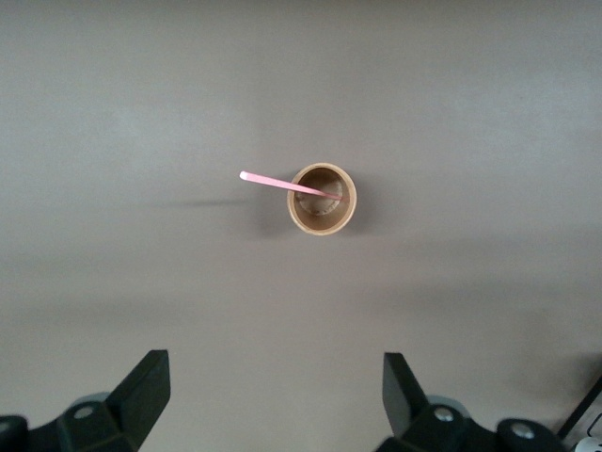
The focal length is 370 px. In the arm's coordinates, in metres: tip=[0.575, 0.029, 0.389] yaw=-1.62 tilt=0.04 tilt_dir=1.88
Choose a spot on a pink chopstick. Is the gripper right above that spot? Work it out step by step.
Pink chopstick: at (304, 188)
Going straight down, the gripper lands at: (302, 234)
Error right in the image ≈ 0.006 m
Error up in the image ≈ 0.070 m
Image right, in the arm's axes = (cos(yaw), sin(yaw)) = (cos(-1.62), sin(-1.62)) = (-0.049, -0.999)
Image up, in the arm's axes = (-sin(yaw), cos(yaw)) = (0.999, -0.049)
Move = error right × image right + error up × image up = 0.006 × (-0.049, -0.999) + 0.070 × (0.999, -0.049) = (0.070, -0.009) m
Goal = tip + move = (0.575, 0.029) + (0.070, -0.009) = (0.645, 0.020) m
Length of the move = √(0.070² + (-0.009)²) = 0.071 m
Lined up (within 0.02 m)? 0.071 ≥ 0.02, so no
